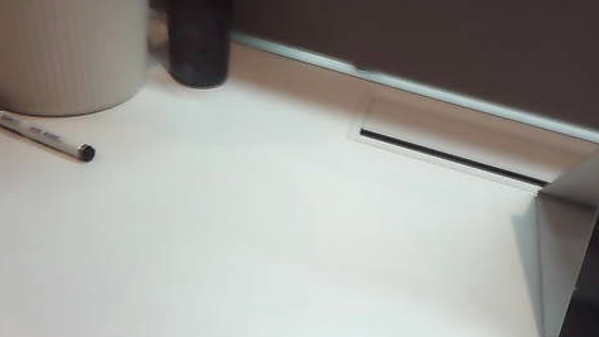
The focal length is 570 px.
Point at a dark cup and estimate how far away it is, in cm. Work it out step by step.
Position in the image: (198, 37)
Edges: (168, 38), (231, 38)
Span in pixels = 231 - 168 = 63 px
Actual span ≈ 7.5 cm
Distance = focal length * actual span / span in pixels = 570 * 7.5 / 63 = 67.9 cm
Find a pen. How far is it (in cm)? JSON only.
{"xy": [32, 130], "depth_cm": 57.8}
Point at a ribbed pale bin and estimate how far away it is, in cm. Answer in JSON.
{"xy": [44, 6], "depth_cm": 53.1}
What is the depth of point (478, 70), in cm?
76.5
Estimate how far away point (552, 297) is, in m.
0.54
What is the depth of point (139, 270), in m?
0.48
